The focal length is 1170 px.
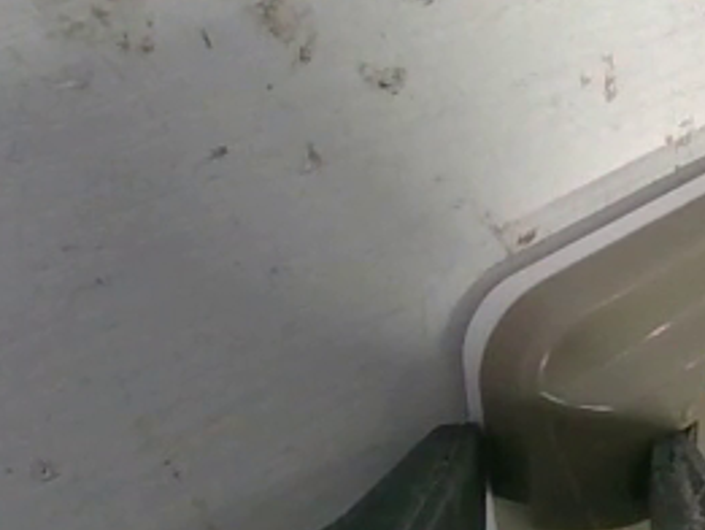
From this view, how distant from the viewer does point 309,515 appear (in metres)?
0.144

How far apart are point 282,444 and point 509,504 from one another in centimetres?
3.0

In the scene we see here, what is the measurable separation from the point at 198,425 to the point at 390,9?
4.8 cm

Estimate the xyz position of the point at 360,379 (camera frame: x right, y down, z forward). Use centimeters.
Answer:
(0.1, 1.3, 13.9)

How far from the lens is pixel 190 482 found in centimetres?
13.2

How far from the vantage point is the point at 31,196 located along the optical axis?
108mm

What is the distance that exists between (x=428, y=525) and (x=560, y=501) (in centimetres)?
4.1

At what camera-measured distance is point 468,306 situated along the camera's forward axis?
14.4cm

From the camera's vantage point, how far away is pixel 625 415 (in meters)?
0.138

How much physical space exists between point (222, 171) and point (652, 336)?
0.179ft

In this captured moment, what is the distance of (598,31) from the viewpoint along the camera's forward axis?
0.445 feet

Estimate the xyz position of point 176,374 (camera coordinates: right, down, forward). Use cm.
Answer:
(-1.7, 1.1, 12.5)

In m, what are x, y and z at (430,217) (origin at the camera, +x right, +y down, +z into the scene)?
(0.009, -0.005, 0.134)

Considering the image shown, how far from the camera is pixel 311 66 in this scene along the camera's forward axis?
0.386 feet

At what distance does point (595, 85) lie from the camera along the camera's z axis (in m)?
0.139

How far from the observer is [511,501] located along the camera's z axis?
145 millimetres
